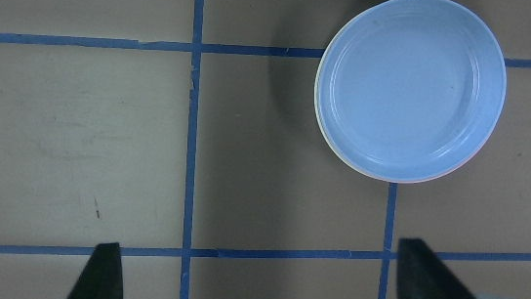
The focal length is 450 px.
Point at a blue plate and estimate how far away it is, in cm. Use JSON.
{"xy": [410, 86], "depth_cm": 51.7}
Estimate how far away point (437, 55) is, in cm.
51.1
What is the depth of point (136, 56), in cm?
50.4
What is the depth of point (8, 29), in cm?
49.1
